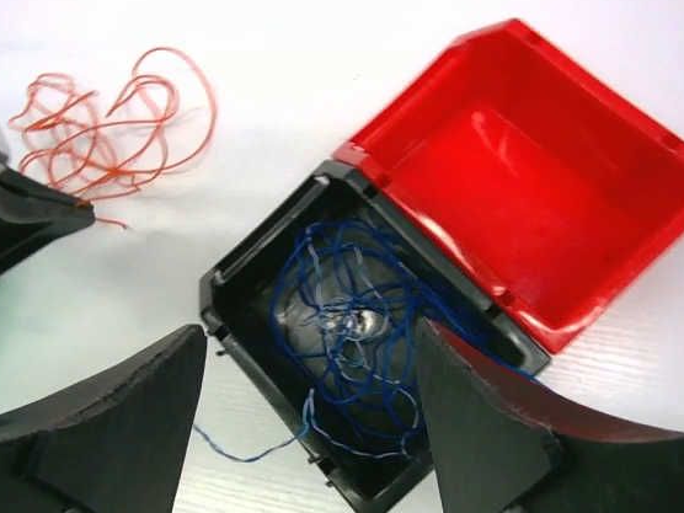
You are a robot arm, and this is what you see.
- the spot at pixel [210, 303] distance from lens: 28.3cm
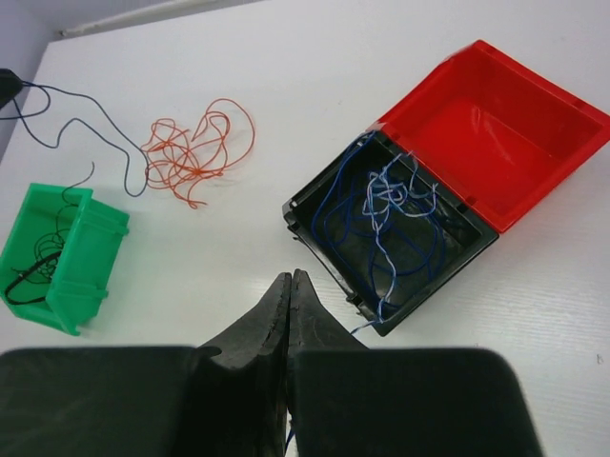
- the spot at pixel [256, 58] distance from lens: 53.7cm
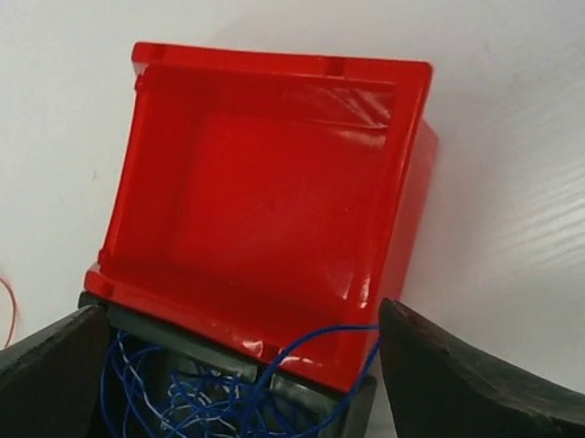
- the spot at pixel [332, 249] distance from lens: 27.3cm
